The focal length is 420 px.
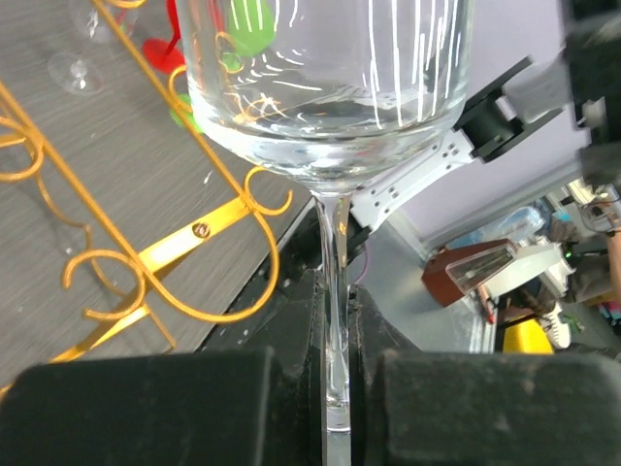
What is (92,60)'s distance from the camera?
64.5 cm

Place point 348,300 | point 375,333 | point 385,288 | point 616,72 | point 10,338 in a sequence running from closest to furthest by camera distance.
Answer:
1. point 375,333
2. point 348,300
3. point 616,72
4. point 10,338
5. point 385,288

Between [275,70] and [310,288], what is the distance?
0.238ft

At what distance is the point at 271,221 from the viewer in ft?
2.383

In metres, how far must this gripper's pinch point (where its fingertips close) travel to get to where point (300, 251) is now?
0.562

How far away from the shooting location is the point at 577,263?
1376 mm

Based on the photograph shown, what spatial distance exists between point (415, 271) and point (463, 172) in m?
0.243

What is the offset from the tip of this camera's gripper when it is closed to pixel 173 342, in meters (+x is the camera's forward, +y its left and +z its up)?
(0.390, 0.181, -0.117)

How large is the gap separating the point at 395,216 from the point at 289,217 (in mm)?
307

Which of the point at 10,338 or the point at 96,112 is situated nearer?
the point at 10,338

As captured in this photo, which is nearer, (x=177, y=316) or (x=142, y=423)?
(x=142, y=423)

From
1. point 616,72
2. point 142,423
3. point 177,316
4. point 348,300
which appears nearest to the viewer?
point 142,423

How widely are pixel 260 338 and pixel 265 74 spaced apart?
52 millimetres

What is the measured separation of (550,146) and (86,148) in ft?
2.531

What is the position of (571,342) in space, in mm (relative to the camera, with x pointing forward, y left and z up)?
(2534, -1677, -704)

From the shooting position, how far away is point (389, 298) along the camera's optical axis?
83.5 centimetres

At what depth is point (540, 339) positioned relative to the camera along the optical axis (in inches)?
84.83

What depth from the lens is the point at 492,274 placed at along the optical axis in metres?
0.855

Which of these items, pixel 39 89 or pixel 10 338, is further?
pixel 39 89

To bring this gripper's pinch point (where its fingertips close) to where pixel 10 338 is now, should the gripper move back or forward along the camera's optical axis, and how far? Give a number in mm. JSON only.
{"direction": "forward", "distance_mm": 296}

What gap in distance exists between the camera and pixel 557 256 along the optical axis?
1014 millimetres

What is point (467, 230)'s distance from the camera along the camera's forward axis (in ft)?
3.014

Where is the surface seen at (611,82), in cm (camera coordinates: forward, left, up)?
(21.3, -16.5, 8.3)

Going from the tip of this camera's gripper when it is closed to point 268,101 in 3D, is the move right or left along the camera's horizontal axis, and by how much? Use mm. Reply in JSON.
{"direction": "left", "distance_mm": 18}

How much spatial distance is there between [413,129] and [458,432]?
0.057 m

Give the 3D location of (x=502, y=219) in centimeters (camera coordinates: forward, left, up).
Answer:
(89.7, -42.8, 2.9)

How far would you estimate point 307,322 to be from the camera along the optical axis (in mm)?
98
